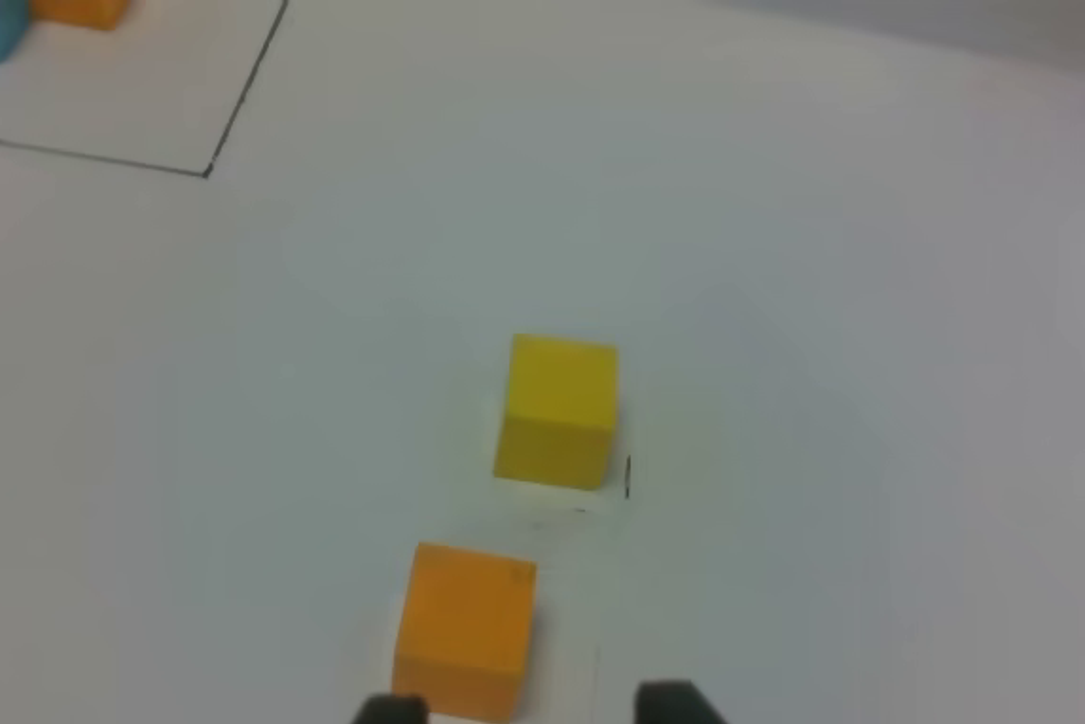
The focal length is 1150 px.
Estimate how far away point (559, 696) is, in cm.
38.5
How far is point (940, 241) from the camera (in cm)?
56.0
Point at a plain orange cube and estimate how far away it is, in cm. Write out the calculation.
Location: (466, 632)
Endpoints: (451, 714), (480, 552)
Size in the image = √((480 - 451)² + (714 - 552)²) = 165 px
Physical size ≈ 5.4 cm
Distance from the camera = focal length × physical size / size in the image = 1150 × 5.4 / 165 = 37.6 cm
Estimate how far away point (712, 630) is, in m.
0.408
